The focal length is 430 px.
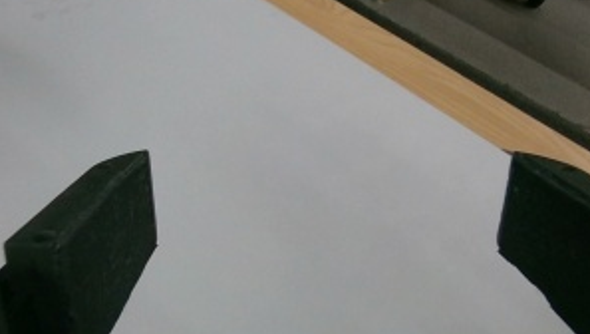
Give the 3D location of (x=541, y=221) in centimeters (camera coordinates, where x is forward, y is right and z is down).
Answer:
(8.7, 4.9, 1.1)

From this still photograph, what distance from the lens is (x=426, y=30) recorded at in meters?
1.44

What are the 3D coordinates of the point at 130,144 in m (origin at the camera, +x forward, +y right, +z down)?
(0.330, -0.127, -0.018)

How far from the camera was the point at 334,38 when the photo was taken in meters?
0.46

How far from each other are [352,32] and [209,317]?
0.34 metres

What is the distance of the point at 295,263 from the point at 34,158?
0.669 ft

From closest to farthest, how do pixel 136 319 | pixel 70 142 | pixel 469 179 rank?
pixel 136 319 < pixel 70 142 < pixel 469 179

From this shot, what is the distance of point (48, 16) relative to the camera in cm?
38.8

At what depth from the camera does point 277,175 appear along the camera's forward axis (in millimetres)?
335

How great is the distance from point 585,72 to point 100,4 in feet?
5.16

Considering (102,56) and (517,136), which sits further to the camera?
(517,136)

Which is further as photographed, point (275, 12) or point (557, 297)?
point (275, 12)

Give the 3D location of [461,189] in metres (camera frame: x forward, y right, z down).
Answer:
(0.357, 0.137, 0.018)

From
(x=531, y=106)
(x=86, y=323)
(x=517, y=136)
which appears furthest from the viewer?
(x=531, y=106)

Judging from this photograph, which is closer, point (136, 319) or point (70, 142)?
point (136, 319)

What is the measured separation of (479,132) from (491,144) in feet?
0.11

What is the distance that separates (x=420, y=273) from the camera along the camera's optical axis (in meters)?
0.31

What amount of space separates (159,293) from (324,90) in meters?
0.22

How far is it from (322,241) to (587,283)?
0.783ft

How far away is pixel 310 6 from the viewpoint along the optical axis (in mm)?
483

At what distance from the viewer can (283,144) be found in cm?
35.3

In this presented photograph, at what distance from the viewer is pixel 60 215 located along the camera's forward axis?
7.0 centimetres

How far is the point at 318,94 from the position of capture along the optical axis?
38.9 centimetres
